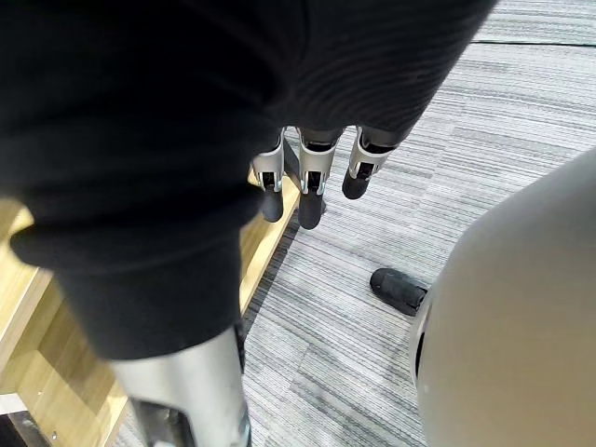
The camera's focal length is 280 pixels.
**6.1 centimetres: is the spot at pixel (491, 272) farther than that from the camera?**
yes

**Work out how far the spot at pixel (406, 117) is from the camera's viewpoint. [cm] A rough figure will do. Say it as you would aloud.**
eight centimetres

**Depth of the spot at pixel (243, 399) from the viewer? [cm] A rough figure will do. Say it as you would aloud.**
seven centimetres

**Along the viewing direction, how far away is the spot at pixel (276, 237)? [cm] A rough figure will do. Say it as you would aloud.**
fifty-six centimetres

**Can you tell if the spot at pixel (286, 423) is closer to the camera than the spot at pixel (525, 361)?**
no

